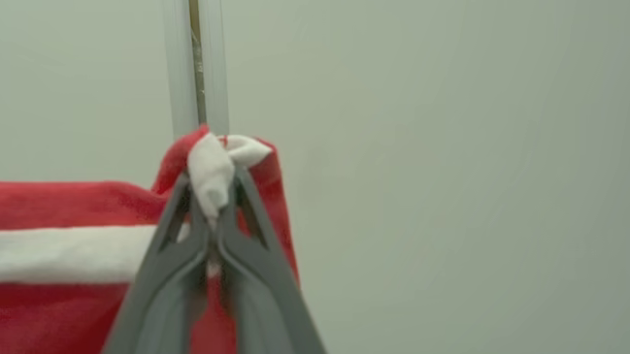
- Checking: how far is the point at column 486, row 301 from my camera right now? Roughly is fine.
- about 0.68 m
- Camera-to-point at column 477, row 244 range? Roughly is fine.
- about 0.67 m
- dist the point at column 99, row 10 to the point at column 614, row 260? Roughly is fine.
- about 0.75 m
